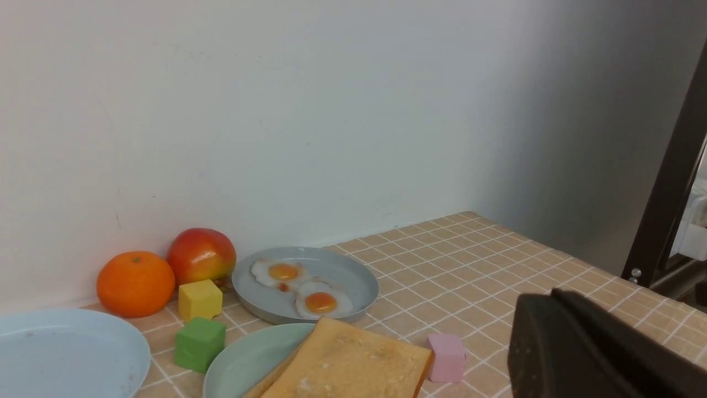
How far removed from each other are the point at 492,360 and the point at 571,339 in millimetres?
504

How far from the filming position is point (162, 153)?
1.815ft

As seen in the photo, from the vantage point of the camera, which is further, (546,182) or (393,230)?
(546,182)

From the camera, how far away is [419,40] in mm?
773

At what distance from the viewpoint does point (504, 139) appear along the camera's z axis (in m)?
1.03

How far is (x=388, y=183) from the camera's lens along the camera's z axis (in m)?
0.84

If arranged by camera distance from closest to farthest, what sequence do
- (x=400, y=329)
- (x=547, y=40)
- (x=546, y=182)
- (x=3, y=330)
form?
(x=3, y=330) < (x=400, y=329) < (x=547, y=40) < (x=546, y=182)

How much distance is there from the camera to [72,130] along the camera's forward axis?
19.07 inches

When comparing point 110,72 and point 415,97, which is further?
point 415,97

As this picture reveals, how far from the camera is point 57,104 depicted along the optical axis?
1.540 ft

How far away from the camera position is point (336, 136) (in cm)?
72.1

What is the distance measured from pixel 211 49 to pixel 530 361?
533 millimetres

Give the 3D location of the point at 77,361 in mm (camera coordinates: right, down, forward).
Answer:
(-245, 138, 441)

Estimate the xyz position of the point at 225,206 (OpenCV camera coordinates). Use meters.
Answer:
(-0.166, 0.001, 0.631)

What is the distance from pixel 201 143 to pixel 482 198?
65.5 cm

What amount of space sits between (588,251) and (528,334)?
164.5cm

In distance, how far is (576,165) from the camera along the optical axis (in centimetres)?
132.3

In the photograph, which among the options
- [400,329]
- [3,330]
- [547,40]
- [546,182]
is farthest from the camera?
[546,182]

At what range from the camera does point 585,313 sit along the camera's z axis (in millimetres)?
103

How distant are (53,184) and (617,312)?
705 mm

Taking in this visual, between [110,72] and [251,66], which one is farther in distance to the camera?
[251,66]

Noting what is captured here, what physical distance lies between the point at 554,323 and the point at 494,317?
0.59 m

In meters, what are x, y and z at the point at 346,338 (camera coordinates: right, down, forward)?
(-0.009, 0.119, 0.446)
